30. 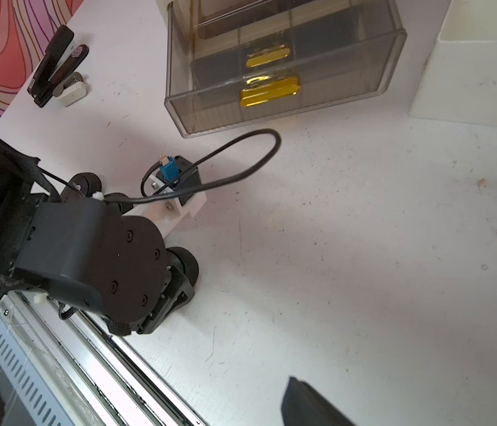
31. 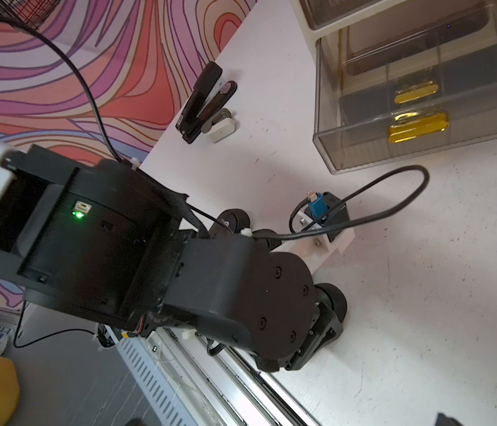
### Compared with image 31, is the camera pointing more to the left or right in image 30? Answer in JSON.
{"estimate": "right"}

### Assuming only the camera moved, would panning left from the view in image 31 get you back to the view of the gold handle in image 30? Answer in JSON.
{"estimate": "no"}

